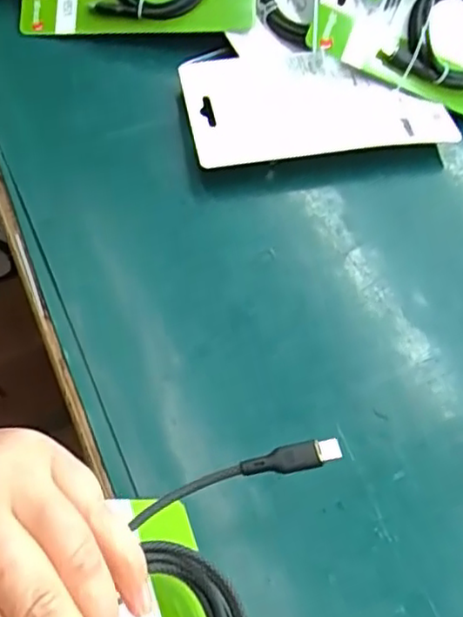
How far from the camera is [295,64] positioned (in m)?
0.472

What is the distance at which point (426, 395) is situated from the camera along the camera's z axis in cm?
37.4

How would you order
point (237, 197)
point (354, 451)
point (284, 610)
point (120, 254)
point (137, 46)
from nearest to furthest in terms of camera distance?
1. point (284, 610)
2. point (354, 451)
3. point (120, 254)
4. point (237, 197)
5. point (137, 46)

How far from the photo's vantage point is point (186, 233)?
414 millimetres

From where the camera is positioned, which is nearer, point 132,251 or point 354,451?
point 354,451

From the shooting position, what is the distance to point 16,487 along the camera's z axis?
0.202 metres

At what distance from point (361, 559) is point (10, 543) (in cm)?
20.0

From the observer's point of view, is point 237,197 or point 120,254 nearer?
point 120,254

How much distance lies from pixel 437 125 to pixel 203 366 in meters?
0.241

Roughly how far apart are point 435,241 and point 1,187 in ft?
0.941

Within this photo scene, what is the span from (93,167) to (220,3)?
16.6 centimetres

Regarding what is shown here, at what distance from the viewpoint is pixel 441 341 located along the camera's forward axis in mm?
395

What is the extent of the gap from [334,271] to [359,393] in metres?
0.081

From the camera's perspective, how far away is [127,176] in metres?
0.431

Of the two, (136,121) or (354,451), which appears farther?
(136,121)

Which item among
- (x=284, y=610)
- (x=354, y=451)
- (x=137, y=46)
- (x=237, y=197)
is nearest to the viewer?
(x=284, y=610)

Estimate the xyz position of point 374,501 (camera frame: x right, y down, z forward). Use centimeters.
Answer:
(7.4, 10.1, 34.0)

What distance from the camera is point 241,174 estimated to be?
443 mm

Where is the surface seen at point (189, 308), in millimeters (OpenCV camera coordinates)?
(-25, 0, 387)

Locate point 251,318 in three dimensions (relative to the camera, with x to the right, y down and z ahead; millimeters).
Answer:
(12, 6, 390)

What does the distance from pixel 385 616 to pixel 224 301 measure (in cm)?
18.9

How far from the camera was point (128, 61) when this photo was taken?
19.17 inches

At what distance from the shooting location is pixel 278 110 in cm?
46.2
